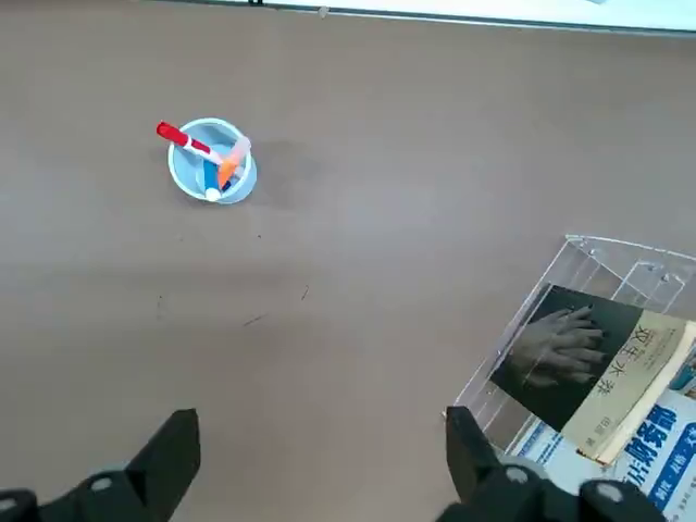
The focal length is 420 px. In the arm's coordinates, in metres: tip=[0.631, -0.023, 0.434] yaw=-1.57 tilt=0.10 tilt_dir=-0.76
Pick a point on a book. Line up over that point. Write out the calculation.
Book: pixel (591, 361)
Where the gripper would land: (322, 290)
Offset right in the image ~ 0.299 m
Offset up in the image ~ -0.072 m
Image right, in the arm's axes = (cos(yaw), sin(yaw)) = (cos(-1.57), sin(-1.57)) = (0.001, -1.000)
Image up, in the arm's axes = (-sin(yaw), cos(yaw)) = (1.000, 0.001)
Move = offset right * image right + offset up * image up = 0.299 * (0.001, -1.000) + (-0.072) * (1.000, 0.001) = (-0.072, -0.299) m
New position = tip + move = (0.631, -0.023) + (-0.072, -0.299) = (0.559, -0.322) m
Distance to move = sqrt((-0.072)**2 + (-0.299)**2) = 0.308 m
Lined up before moving (within 0.02 m)? 0.308 >= 0.02, so no
